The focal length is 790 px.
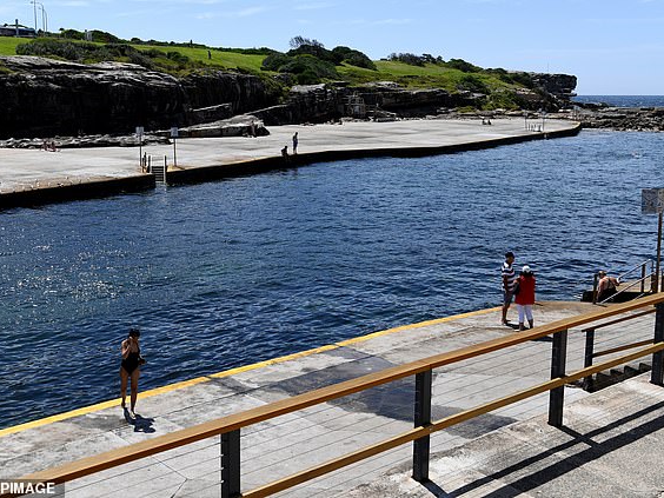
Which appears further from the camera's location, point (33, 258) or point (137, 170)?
point (137, 170)

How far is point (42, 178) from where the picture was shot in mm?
45969

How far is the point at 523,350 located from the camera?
45.3 ft

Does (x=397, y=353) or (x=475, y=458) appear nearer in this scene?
(x=475, y=458)

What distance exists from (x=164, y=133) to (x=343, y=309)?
180ft

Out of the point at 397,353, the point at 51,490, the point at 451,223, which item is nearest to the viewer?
the point at 51,490

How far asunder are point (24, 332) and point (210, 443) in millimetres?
13258

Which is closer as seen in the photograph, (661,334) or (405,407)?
(661,334)

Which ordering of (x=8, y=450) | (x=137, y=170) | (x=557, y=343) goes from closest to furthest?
(x=557, y=343) → (x=8, y=450) → (x=137, y=170)

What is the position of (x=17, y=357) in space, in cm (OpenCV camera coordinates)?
(-750, 258, 1884)

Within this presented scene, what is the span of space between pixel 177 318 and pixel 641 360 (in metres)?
13.5

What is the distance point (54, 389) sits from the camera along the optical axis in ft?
54.7

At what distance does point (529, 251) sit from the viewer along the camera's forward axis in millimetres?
33063

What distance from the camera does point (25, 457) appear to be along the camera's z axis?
1033 cm

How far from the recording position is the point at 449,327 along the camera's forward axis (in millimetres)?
17000

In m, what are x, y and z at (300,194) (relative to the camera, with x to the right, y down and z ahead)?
(-1.88, -3.26, 47.66)

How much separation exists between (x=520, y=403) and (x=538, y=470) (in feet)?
15.2

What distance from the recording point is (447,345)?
15.4 m

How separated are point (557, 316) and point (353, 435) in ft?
32.3

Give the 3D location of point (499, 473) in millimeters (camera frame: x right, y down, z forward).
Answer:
(1361, 1825, 6418)

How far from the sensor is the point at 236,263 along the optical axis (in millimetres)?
29531

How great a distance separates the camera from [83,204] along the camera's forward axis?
42625 millimetres

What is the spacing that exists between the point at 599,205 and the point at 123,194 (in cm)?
2791
